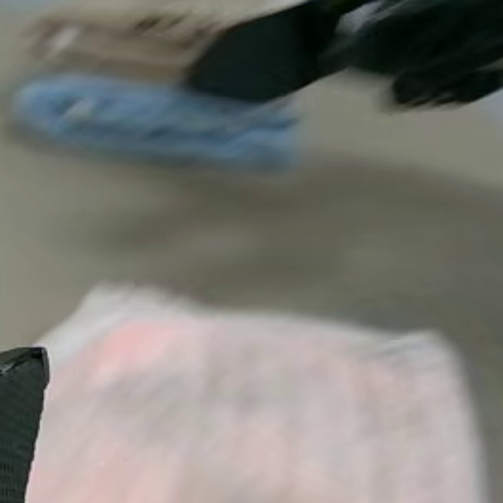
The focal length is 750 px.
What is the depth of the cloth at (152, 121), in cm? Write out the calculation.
True size ≈ 16.5 cm
Edge pixels: (14, 100), (295, 143)
Size in pixels = √((295 − 14)² + (143 − 100)²) = 284 px
Depth = focal length × true size / size in pixels = 750 × 16.5 / 284 = 43.6 cm
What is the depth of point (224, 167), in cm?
42.5
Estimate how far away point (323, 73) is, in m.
0.278
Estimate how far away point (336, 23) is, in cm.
27.1
